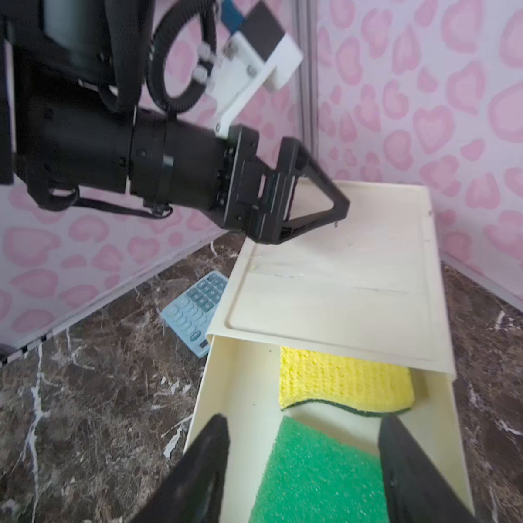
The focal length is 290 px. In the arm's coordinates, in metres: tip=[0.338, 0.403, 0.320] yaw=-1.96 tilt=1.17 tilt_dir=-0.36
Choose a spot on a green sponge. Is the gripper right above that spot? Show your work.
Green sponge: at (316, 475)
Spot straight below the gripper: (316, 485)
Error right in the image: about 0.000 m
Error up in the image: about 0.005 m
Image right, in the arm's axes = (cos(yaw), sin(yaw)) = (cos(-1.96), sin(-1.96)) = (-0.379, -0.925)
Image up, in the arm's axes = (-sin(yaw), cos(yaw)) = (0.925, -0.379)
Move = error right * image right + error up * image up = 0.000 * (-0.379, -0.925) + 0.005 * (0.925, -0.379) = (0.005, -0.002) m
New position = tip + move = (0.338, 0.403) + (0.005, -0.002) = (0.343, 0.401) m
Distance to move = sqrt(0.005^2 + (-0.002)^2) = 0.005 m
Lined up (within 0.02 m)? 0.005 < 0.02, so yes
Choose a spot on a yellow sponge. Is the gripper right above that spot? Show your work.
Yellow sponge: at (344, 381)
Spot straight below the gripper: (316, 485)
Error right in the image: about 0.025 m
Error up in the image: about 0.066 m
Image right, in the arm's axes = (cos(yaw), sin(yaw)) = (cos(-1.96), sin(-1.96)) = (-0.379, -0.925)
Image up, in the arm's axes = (-sin(yaw), cos(yaw)) = (0.925, -0.379)
Move = error right * image right + error up * image up = 0.025 * (-0.379, -0.925) + 0.066 * (0.925, -0.379) = (0.052, -0.048) m
New position = tip + move = (0.338, 0.403) + (0.052, -0.048) = (0.390, 0.355) m
Distance to move = sqrt(0.052^2 + (-0.048)^2) = 0.071 m
Lined up (within 0.02 m)? 0.071 >= 0.02, so no
